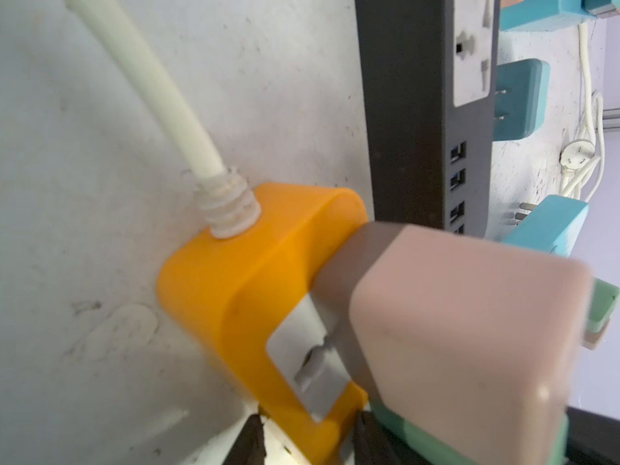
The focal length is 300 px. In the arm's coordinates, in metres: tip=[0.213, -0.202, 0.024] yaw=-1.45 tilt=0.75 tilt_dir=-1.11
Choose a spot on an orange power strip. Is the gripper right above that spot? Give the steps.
Orange power strip: pixel (242, 283)
Where the gripper would land: (308, 434)
Error right in the picture ~ -0.025 m
Error up in the picture ~ 0.053 m
Picture right, in the arm's axes = (cos(yaw), sin(yaw)) = (cos(-1.45), sin(-1.45)) = (0.121, -0.993)
Picture up, in the arm's axes = (-sin(yaw), cos(yaw)) = (0.993, 0.121)
Move = error right * picture right + error up * picture up = -0.025 * (0.121, -0.993) + 0.053 * (0.993, 0.121) = (0.050, 0.031) m
Goal = tip + move = (0.213, -0.202) + (0.050, 0.031) = (0.263, -0.171) m
Length of the move = sqrt(0.050**2 + 0.031**2) = 0.059 m
Lined up (within 0.02 m)? 0.059 >= 0.02, so no
